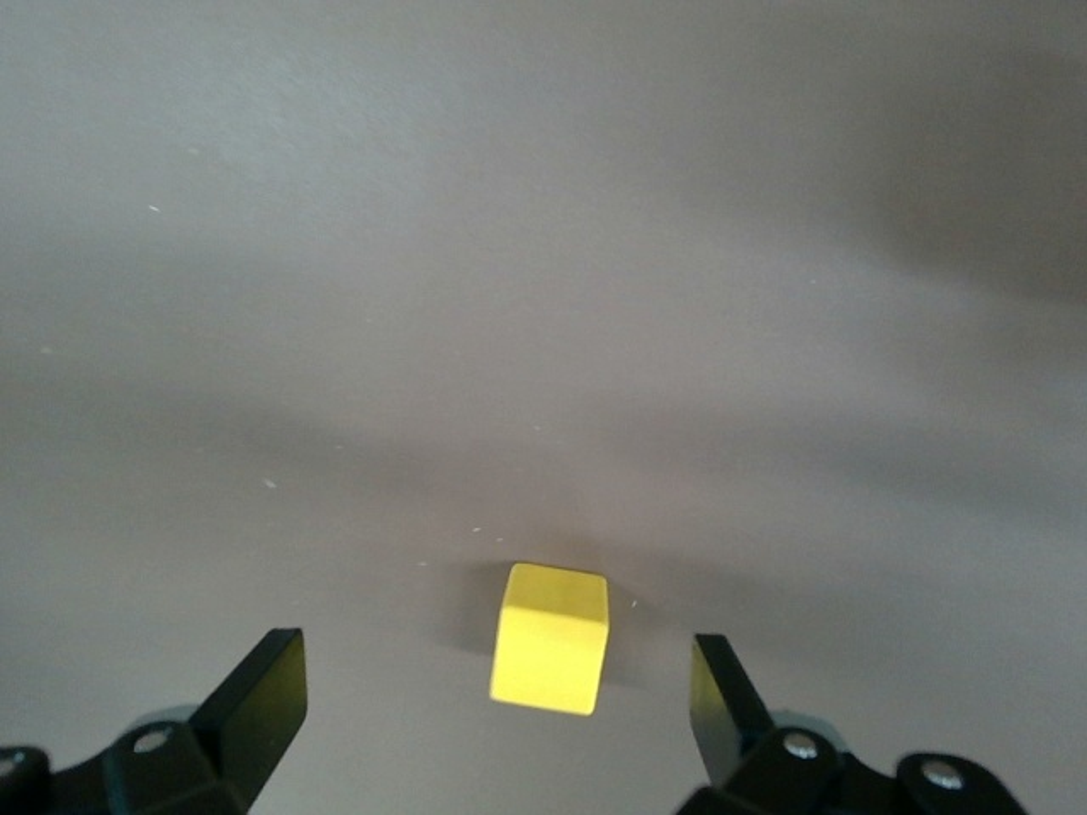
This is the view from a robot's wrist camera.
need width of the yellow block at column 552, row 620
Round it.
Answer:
5 cm.
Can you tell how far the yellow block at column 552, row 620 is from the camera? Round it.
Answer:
30 cm.
